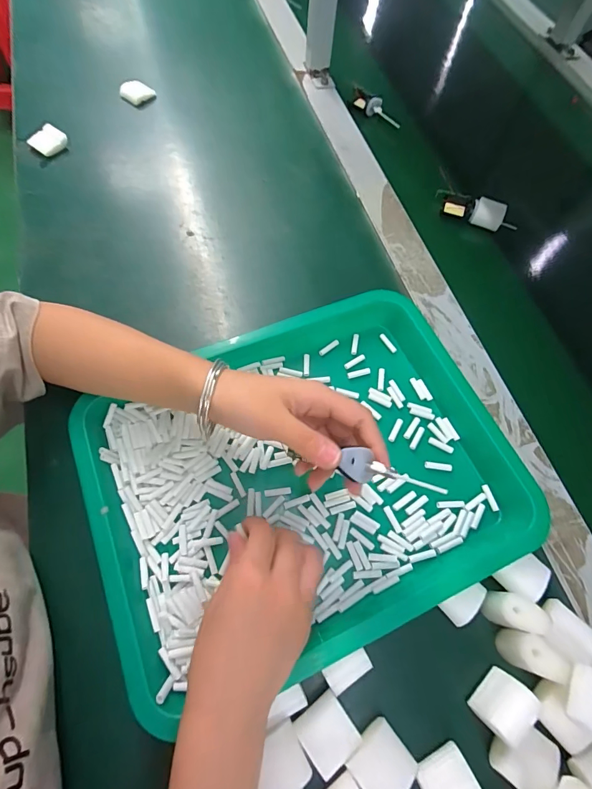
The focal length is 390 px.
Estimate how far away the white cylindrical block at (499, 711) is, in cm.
26.4
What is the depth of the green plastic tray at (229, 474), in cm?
32.4
